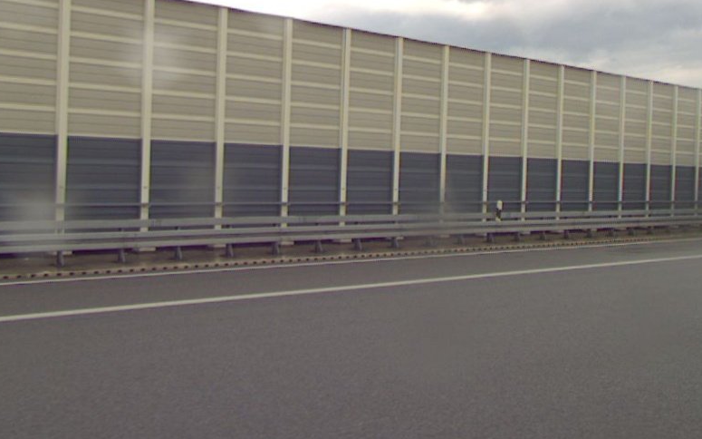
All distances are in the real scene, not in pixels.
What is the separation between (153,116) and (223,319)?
964 centimetres

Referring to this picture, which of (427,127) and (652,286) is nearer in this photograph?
(652,286)

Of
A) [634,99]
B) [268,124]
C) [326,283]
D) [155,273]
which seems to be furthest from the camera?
[634,99]

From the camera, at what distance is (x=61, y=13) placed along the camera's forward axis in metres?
17.3

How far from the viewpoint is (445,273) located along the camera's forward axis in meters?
16.4

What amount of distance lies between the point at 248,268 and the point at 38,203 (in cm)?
428

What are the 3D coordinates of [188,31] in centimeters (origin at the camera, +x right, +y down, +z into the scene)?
(-361, -401, 1959)

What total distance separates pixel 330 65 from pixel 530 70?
856 cm

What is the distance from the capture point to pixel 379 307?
38.0ft

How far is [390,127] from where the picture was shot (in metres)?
24.4

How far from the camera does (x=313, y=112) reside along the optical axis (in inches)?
882

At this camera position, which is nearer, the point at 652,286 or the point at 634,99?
the point at 652,286

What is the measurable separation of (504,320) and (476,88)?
56.3 ft

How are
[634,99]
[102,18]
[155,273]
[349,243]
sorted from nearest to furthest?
[155,273] < [102,18] < [349,243] < [634,99]

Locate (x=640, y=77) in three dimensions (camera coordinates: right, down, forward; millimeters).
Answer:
(10386, -4967, 33813)

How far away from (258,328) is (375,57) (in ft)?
50.2

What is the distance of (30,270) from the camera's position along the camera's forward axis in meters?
15.2

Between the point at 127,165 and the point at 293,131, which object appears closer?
the point at 127,165

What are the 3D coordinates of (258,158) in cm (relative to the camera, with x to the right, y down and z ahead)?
(-222, -140, 2119)

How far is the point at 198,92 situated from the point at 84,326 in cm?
1092

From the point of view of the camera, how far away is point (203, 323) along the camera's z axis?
32.5 ft

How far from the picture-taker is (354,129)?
2349 cm

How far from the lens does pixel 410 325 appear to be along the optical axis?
10.2 meters
